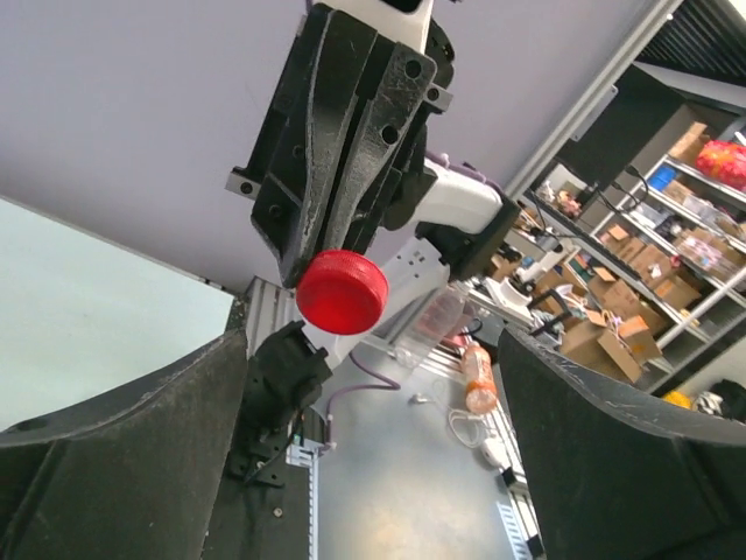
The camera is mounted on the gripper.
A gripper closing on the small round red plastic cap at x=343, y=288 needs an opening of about 2.9 cm.
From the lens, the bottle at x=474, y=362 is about 98.7 cm away.
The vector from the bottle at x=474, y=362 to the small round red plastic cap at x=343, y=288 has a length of 88.0 cm.
